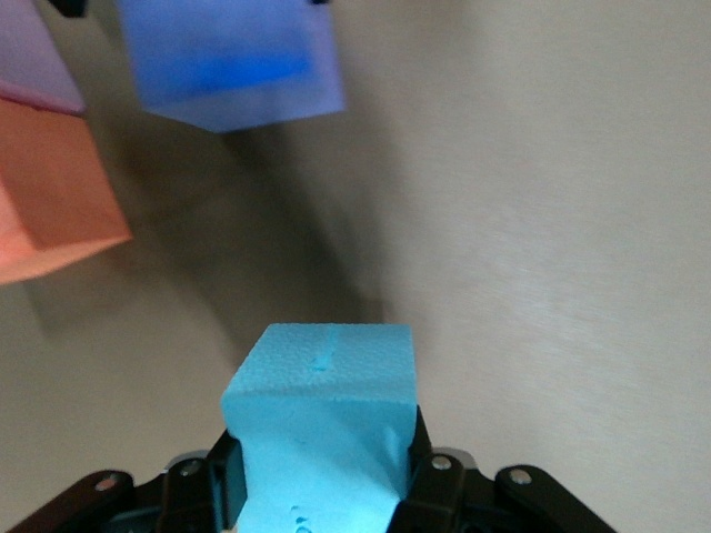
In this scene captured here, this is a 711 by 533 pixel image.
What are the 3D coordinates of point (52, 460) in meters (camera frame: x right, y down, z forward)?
(-0.171, 0.107, 0.238)

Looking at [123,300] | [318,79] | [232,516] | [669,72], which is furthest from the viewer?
[123,300]

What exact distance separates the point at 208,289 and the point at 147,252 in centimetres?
3.6

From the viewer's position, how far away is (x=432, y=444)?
0.212 m

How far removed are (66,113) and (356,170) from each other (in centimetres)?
13.9

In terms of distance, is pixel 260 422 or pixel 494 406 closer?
pixel 260 422

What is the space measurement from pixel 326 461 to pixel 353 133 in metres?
0.136

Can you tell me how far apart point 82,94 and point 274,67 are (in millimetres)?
131

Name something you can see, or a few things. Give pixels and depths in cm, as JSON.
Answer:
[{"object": "light blue block", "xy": [323, 410], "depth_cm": 12.2}]

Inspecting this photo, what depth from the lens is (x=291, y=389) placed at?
0.126 meters

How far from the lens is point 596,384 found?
0.650ft

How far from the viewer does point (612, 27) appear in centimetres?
17.6

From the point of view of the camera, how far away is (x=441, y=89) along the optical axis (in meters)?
0.186

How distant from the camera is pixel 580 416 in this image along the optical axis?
7.92 inches

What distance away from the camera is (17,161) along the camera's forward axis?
16.4 cm

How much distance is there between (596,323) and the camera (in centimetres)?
19.4

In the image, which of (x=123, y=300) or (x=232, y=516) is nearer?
(x=232, y=516)

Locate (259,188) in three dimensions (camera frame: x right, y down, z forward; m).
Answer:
(-0.046, -0.038, 0.202)
